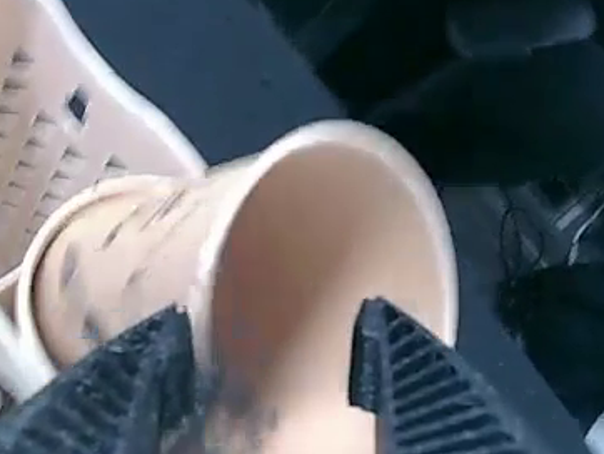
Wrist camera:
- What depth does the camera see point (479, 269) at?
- 909 mm
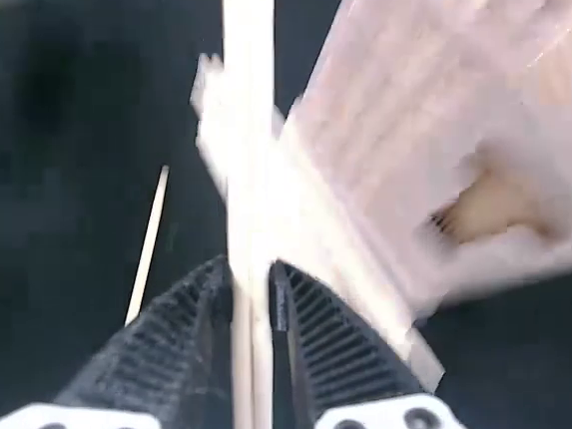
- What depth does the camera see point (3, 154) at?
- 248 mm
